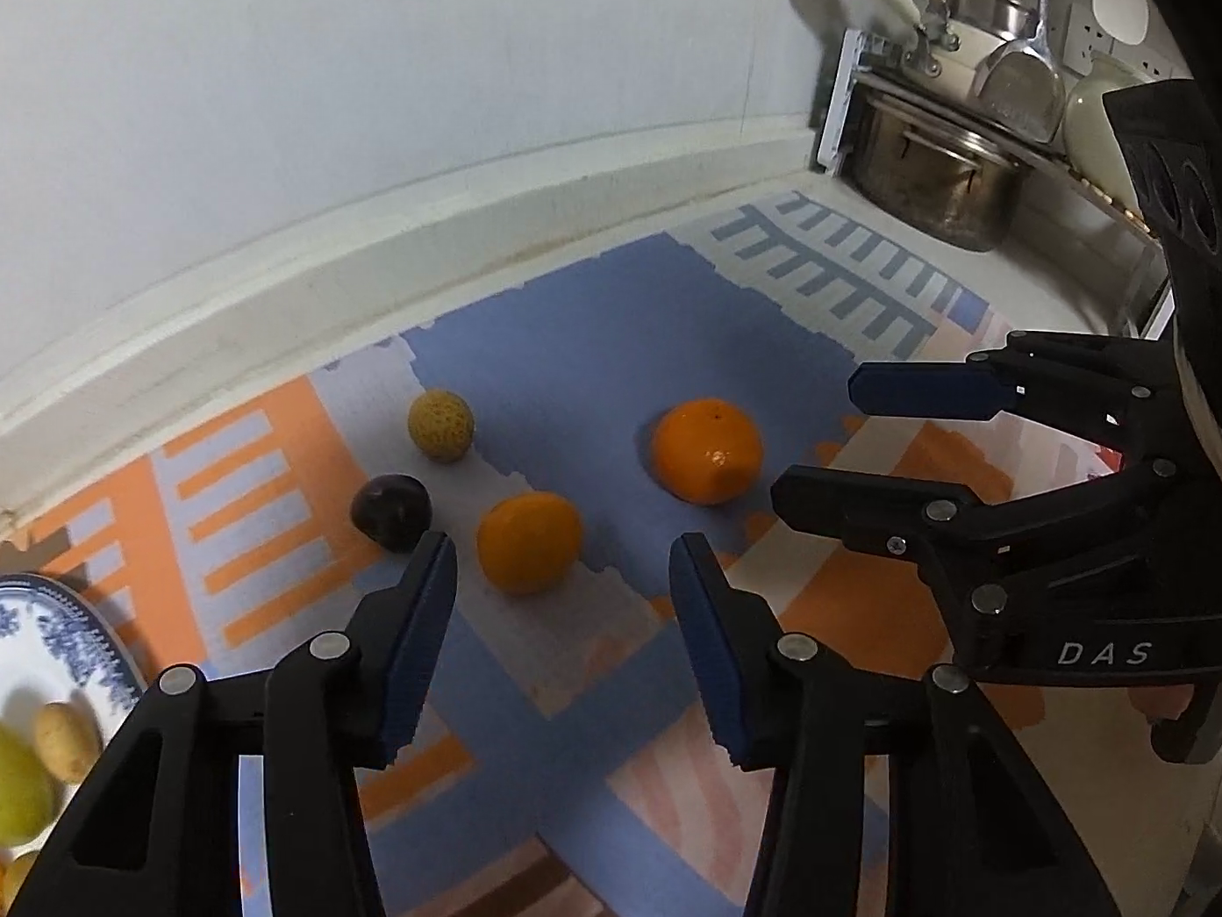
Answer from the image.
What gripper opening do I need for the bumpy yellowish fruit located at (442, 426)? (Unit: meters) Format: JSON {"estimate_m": 0.026}
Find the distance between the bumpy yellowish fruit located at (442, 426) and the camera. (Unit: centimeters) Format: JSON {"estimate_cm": 19.8}
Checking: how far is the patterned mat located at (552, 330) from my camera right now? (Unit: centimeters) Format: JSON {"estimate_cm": 26.8}
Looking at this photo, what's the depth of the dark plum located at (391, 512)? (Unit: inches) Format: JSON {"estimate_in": 6.7}
